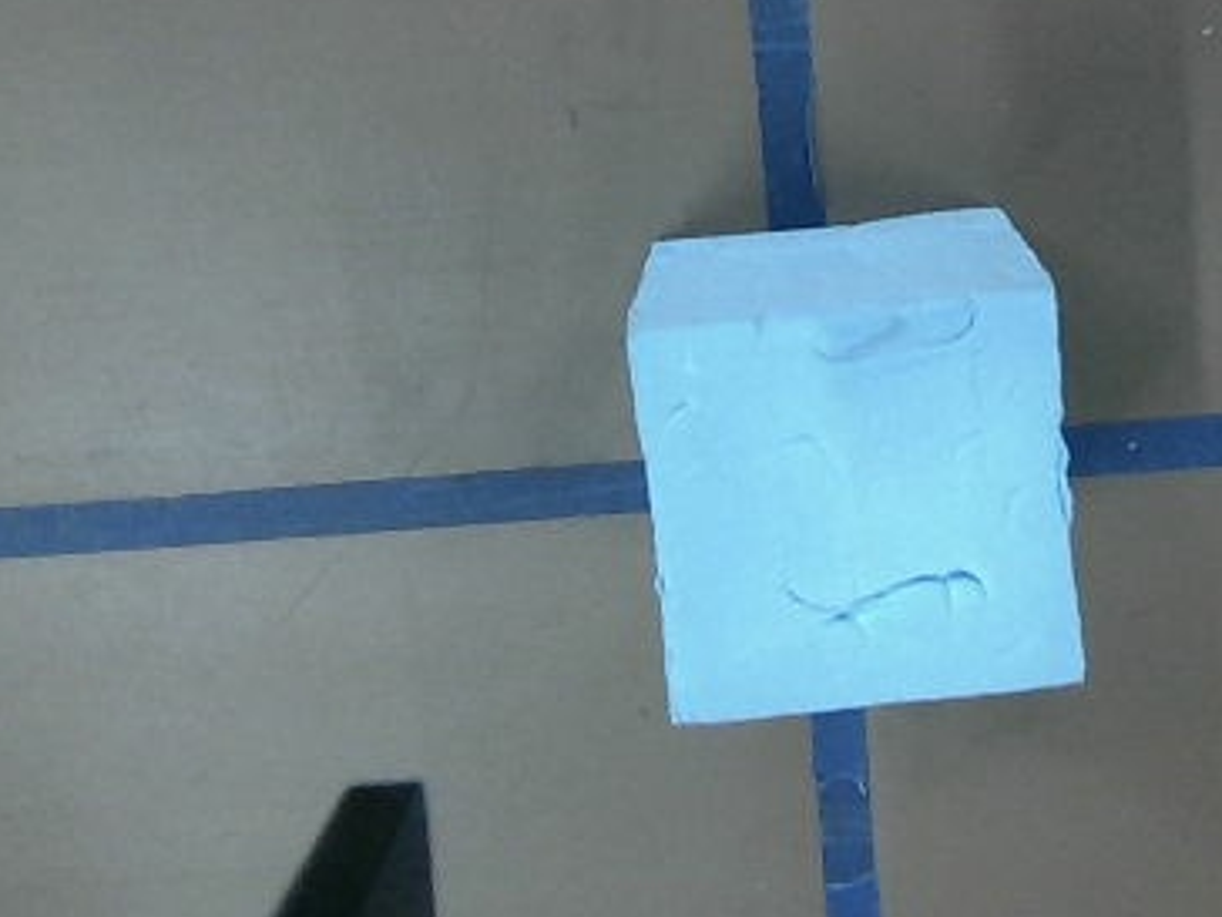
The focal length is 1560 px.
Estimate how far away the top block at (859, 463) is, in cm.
21.4
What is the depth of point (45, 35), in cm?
26.1
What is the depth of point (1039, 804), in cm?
29.2
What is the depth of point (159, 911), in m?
0.299
